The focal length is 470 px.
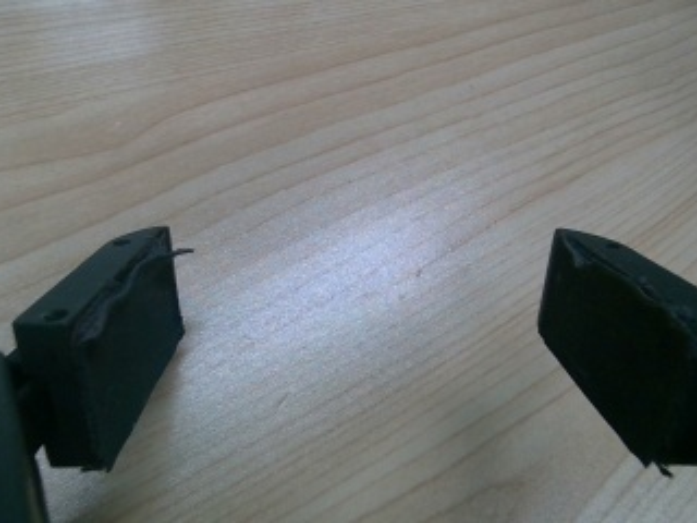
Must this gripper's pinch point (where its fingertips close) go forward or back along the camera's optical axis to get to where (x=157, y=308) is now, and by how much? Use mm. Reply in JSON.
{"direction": "back", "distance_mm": 27}

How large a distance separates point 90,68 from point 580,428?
0.17m

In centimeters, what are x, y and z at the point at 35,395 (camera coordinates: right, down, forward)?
(-4.2, 1.8, 6.2)

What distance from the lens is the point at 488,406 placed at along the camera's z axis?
0.383 feet

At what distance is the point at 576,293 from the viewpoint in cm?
9.1

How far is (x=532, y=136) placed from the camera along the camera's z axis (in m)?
0.17

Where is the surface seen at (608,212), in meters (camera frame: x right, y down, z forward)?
(0.087, -0.016, 0.161)

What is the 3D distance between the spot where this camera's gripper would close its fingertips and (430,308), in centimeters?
2.4

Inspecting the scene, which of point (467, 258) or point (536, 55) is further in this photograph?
point (536, 55)

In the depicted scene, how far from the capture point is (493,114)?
17.0cm

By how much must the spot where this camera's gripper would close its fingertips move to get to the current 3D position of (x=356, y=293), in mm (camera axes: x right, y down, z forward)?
(-4, 6, 11)

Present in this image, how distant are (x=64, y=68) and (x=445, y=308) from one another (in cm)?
12.9

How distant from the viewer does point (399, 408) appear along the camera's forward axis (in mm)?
111

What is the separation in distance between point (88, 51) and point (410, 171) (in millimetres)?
105

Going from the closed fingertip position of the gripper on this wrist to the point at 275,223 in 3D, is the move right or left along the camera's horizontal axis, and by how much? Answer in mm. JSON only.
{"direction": "left", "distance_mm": 25}

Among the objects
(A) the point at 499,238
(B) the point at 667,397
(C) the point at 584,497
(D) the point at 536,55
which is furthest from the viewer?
(D) the point at 536,55

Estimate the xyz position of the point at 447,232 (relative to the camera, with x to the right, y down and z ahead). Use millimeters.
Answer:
(29, -9, 140)

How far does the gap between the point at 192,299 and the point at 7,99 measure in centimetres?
7.9

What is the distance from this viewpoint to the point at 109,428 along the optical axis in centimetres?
6.8

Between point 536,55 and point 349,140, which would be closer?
point 349,140

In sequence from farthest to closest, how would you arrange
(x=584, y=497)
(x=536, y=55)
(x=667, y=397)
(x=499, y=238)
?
(x=536, y=55), (x=499, y=238), (x=584, y=497), (x=667, y=397)

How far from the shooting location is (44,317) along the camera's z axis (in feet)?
0.20

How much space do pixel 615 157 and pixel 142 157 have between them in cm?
16.1

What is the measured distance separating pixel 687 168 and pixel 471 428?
14.2 centimetres

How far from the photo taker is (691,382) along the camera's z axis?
0.224 feet

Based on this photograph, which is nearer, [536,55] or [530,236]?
[530,236]

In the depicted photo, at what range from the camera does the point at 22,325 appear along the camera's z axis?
6.1cm
